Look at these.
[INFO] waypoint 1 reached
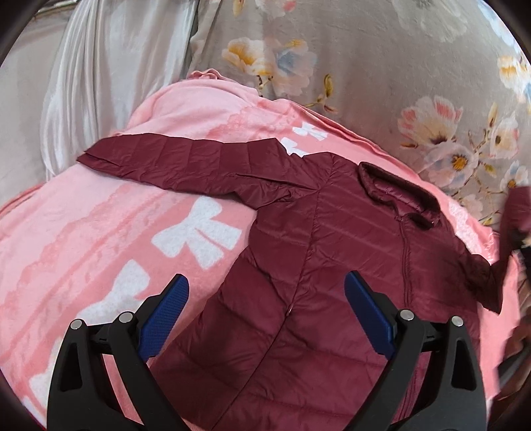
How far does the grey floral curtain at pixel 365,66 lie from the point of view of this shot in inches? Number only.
14.4
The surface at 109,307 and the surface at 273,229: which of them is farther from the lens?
surface at 273,229
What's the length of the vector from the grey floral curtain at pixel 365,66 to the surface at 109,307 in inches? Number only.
26.4
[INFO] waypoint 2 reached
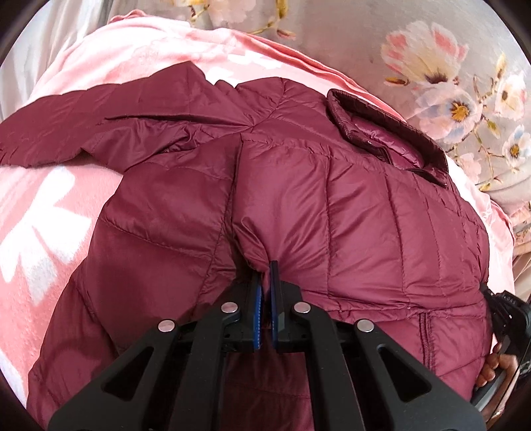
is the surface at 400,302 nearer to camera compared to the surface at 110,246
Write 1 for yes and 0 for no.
0
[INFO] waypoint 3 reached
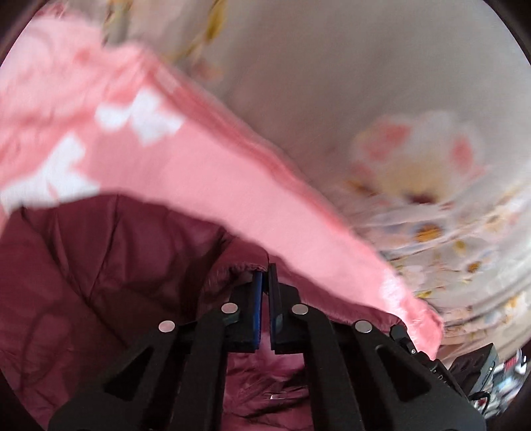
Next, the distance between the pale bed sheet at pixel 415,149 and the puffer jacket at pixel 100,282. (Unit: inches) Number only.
13.1
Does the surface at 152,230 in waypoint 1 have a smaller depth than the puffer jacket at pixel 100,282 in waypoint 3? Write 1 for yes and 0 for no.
0
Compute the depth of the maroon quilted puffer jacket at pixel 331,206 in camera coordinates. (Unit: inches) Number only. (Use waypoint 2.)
5.2
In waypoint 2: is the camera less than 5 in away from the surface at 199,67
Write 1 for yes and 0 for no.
0
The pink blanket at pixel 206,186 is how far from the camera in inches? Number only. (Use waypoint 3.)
8.7
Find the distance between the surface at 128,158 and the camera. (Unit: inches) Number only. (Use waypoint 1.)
12.4
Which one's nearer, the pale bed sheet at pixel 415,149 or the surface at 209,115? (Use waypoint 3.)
pale bed sheet at pixel 415,149
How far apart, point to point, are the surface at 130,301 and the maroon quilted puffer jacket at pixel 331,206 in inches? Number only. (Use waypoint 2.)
5.2
